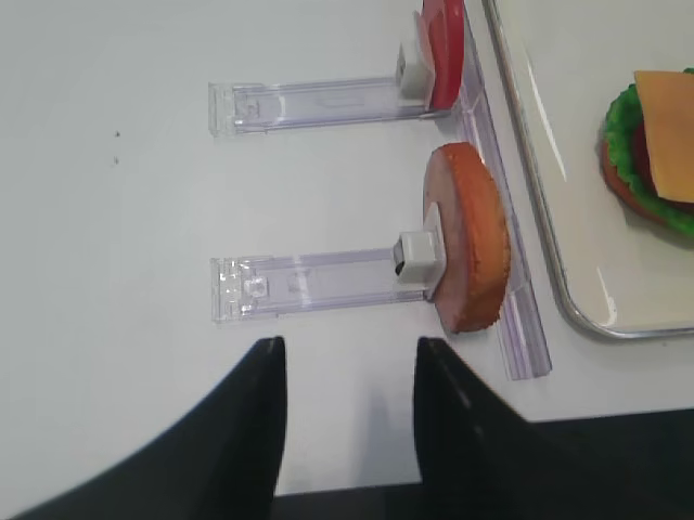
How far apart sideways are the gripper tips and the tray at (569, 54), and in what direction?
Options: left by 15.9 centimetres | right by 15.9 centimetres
right by 15.9 centimetres
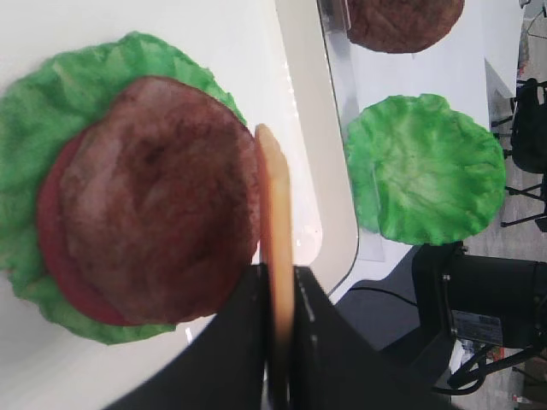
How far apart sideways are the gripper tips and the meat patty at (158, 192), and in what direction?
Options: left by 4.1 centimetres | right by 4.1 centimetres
left by 4.1 centimetres
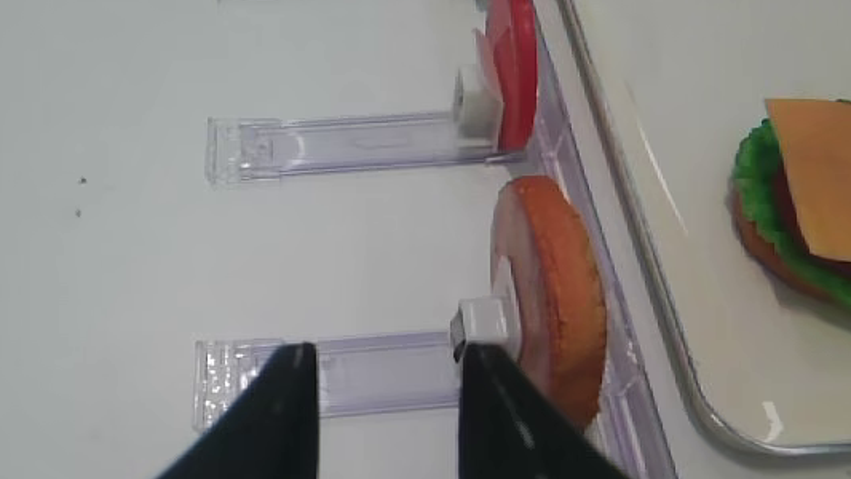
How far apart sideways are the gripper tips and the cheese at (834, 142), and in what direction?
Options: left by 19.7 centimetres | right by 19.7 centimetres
right by 19.7 centimetres
